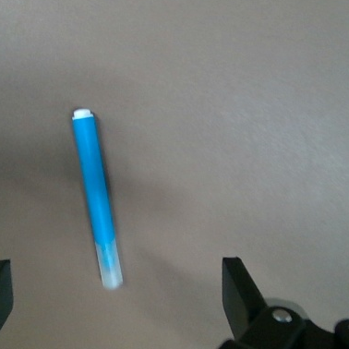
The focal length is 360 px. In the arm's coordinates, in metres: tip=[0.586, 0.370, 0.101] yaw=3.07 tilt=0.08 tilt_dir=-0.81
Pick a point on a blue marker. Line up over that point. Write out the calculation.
Blue marker: at (95, 194)
Going straight down, the gripper lands at: (133, 206)
Offset right in the image ≈ -0.027 m
Offset up in the image ≈ 0.011 m
Image right, in the arm's axes = (cos(yaw), sin(yaw)) = (cos(3.07), sin(3.07)) = (-0.997, 0.072)
Image up, in the arm's axes = (-sin(yaw), cos(yaw)) = (-0.072, -0.997)
Move = offset right × image right + offset up × image up = -0.027 × (-0.997, 0.072) + 0.011 × (-0.072, -0.997) = (0.026, -0.013) m
Goal = tip + move = (0.586, 0.370) + (0.026, -0.013) = (0.612, 0.357) m
Distance to move = √(0.026² + (-0.013)²) = 0.029 m
Lined up before moving (within 0.02 m)? 0.029 ≥ 0.02, so no
